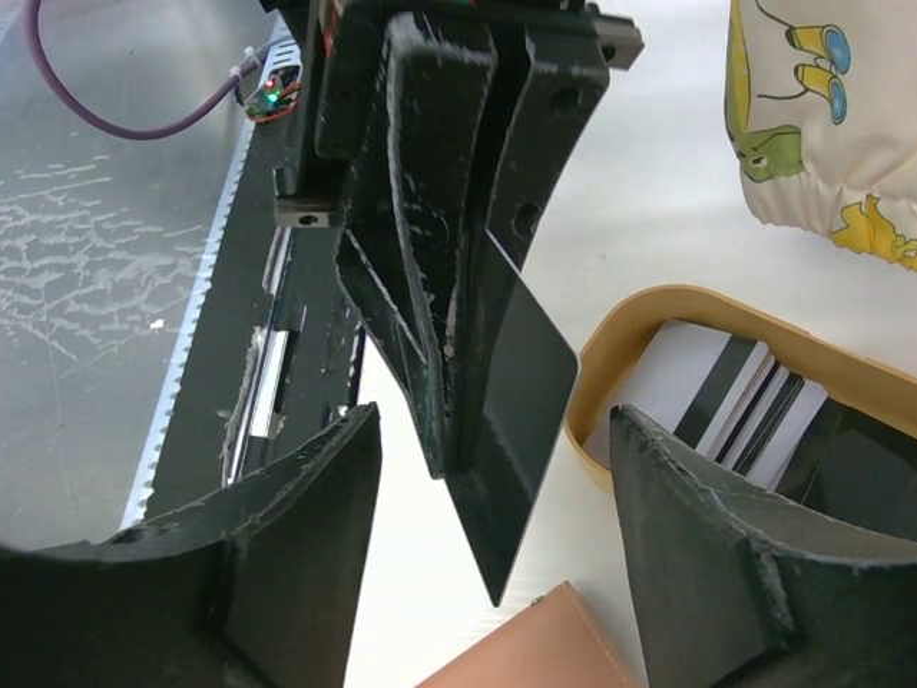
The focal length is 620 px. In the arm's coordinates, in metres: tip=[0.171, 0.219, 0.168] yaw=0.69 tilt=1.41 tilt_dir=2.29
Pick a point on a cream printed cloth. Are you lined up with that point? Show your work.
Cream printed cloth: pixel (897, 99)
Going straight down, the gripper lands at: (503, 435)
Offset right in the picture ≈ 0.107 m
Offset up in the picture ≈ 0.073 m
Picture right, in the arm's axes = (cos(yaw), sin(yaw)) = (cos(0.69), sin(0.69)) = (0.771, 0.637)
Picture up, in the arm's axes = (-sin(yaw), cos(yaw)) = (-0.637, 0.771)
Move = offset right · picture right + offset up · picture up = 0.107 · (0.771, 0.637) + 0.073 · (-0.637, 0.771) = (0.036, 0.124) m
New position = tip + move = (0.171, 0.219) + (0.036, 0.124) = (0.207, 0.343) m
Length of the move = √(0.036² + 0.124²) = 0.129 m
Lined up (within 0.02 m)? 0.129 ≥ 0.02, so no
